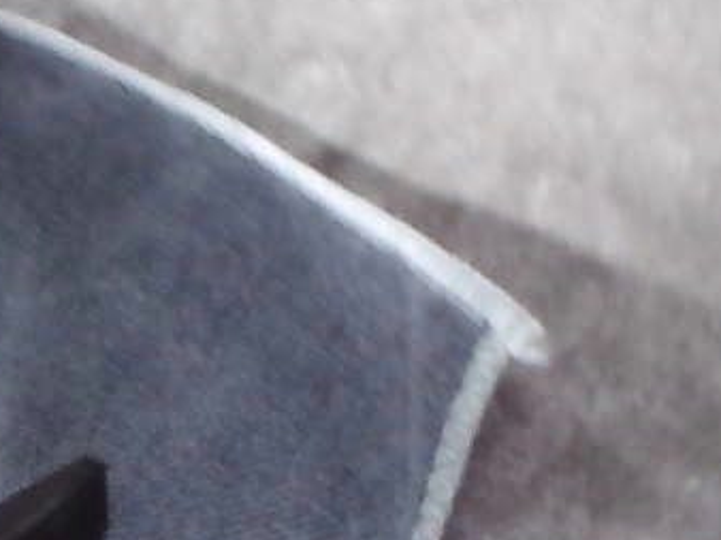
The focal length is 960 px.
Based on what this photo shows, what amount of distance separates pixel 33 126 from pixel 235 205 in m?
0.084

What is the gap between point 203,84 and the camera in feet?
0.771

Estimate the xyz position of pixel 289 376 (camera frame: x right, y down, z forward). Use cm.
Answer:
(-1.4, 2.1, 19.3)

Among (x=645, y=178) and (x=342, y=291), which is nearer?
(x=645, y=178)

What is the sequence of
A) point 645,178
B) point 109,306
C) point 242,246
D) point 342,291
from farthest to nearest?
point 109,306, point 242,246, point 342,291, point 645,178

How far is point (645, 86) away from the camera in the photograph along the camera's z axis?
0.530 ft

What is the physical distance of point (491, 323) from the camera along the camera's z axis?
165 mm

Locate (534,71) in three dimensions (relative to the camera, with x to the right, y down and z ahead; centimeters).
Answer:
(3.2, -3.7, 17.7)

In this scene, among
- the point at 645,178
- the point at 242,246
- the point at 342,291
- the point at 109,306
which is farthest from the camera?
the point at 109,306

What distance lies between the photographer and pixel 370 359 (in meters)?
0.181

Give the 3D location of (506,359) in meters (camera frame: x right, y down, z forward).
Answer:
(0.025, 0.015, 0.164)

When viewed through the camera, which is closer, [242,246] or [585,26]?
[585,26]

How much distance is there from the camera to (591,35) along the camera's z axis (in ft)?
0.561

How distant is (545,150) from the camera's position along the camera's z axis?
0.171 metres

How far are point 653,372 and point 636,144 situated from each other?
0.039 m

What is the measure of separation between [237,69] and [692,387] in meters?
0.133

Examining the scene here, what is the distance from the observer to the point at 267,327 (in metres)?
0.199

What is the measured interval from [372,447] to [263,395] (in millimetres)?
30

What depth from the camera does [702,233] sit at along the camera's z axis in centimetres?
14.9

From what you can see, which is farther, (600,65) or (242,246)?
(242,246)

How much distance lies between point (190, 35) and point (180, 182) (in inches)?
1.65

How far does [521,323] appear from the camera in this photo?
0.536 ft

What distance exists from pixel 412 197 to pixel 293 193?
28 mm
